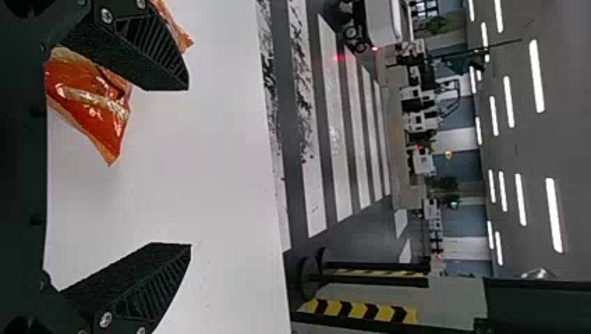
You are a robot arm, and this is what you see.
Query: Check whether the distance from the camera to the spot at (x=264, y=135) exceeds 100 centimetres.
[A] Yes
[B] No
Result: B
